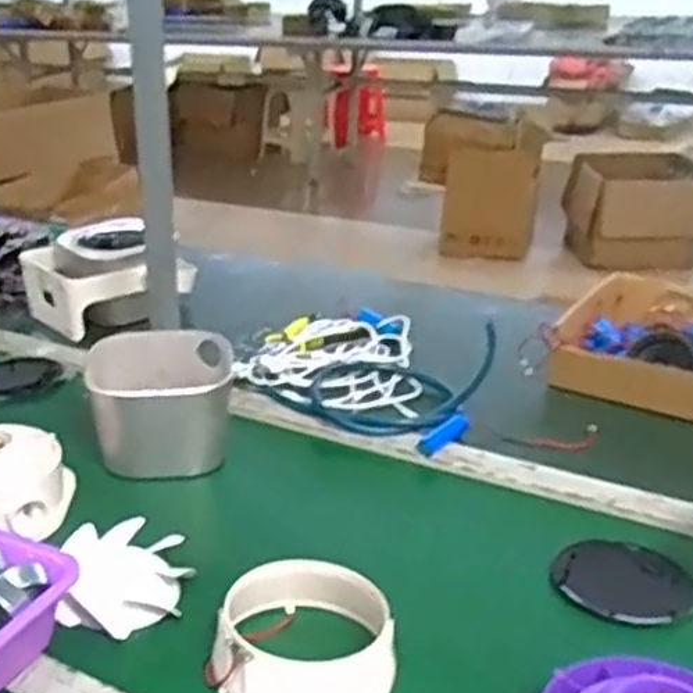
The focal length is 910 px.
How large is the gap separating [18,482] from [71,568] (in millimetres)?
193

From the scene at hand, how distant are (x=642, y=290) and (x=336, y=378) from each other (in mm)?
419

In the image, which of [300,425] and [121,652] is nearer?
[121,652]

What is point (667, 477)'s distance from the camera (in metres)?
1.02

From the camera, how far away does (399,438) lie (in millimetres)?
950

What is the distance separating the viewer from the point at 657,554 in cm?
79.2

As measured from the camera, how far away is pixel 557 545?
0.81 meters

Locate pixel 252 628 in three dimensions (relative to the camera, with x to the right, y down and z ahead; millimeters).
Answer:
(-73, 219, 688)

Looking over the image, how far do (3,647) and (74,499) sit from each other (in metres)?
0.30

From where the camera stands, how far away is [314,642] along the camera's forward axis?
2.245ft

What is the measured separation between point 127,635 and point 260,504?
0.22 metres

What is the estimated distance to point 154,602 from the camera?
0.69 metres

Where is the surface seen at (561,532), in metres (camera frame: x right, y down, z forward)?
(0.185, 0.165, 0.819)

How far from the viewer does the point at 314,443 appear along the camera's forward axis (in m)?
0.97

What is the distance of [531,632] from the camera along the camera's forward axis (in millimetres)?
723

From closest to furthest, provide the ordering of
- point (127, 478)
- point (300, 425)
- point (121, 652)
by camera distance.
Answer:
point (121, 652)
point (127, 478)
point (300, 425)

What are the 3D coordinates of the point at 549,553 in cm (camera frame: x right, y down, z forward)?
(17.0, 17.9, 79.8)

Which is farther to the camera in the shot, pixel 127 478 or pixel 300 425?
pixel 300 425

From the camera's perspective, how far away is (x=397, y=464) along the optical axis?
36.86 inches

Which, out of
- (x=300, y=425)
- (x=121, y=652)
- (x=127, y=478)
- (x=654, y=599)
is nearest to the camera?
(x=121, y=652)

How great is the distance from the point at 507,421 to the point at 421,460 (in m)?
0.16

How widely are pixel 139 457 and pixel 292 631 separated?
0.27 metres
